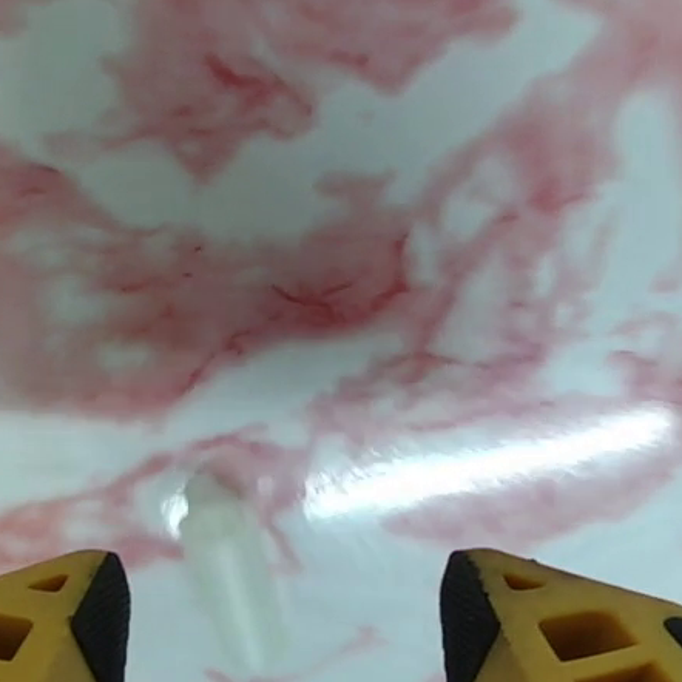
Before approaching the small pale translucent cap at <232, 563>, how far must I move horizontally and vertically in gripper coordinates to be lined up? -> 0.01 m to the left / 0.03 m down
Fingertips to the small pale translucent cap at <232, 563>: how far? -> about 0.04 m
